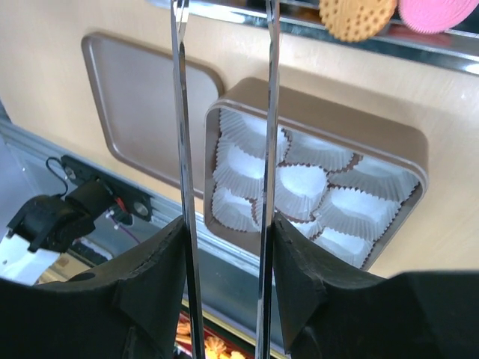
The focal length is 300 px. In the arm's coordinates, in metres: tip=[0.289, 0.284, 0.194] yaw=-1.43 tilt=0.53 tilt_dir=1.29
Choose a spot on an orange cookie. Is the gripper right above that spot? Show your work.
Orange cookie: at (352, 20)
Where the gripper would land: (303, 126)
Offset right in the picture: about 0.018 m
Offset up in the picture: about 0.070 m
Picture right, in the arm's axes = (cos(yaw), sin(yaw)) = (cos(-1.43), sin(-1.43)) = (0.140, -0.990)
Picture up, in the arm's axes = (-sin(yaw), cos(yaw)) = (0.990, 0.140)
Move = offset right * picture right + offset up * picture up = 0.018 * (0.140, -0.990) + 0.070 * (0.990, 0.140) = (0.072, -0.008) m
Target = tip + move = (0.289, 0.284) + (0.072, -0.008) = (0.361, 0.276) m
Distance to move = sqrt(0.072^2 + (-0.008)^2) = 0.072 m
Lined up (within 0.02 m)? 0.072 >= 0.02, so no
